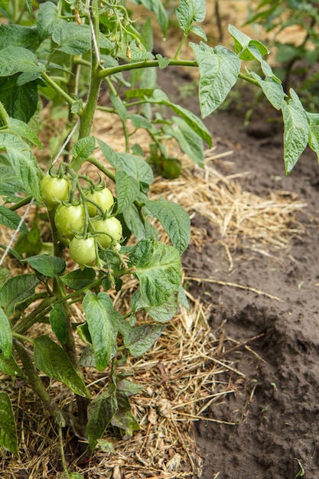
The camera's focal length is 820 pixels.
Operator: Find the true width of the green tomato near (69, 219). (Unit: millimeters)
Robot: 41
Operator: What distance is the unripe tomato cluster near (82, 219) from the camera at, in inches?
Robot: 43.6
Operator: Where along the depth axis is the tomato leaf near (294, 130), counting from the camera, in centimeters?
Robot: 110.3
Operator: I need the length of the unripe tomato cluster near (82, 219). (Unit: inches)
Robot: 5.5
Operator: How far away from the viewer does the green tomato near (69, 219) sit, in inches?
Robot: 43.5
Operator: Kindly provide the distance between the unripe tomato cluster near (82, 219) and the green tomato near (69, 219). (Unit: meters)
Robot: 0.017
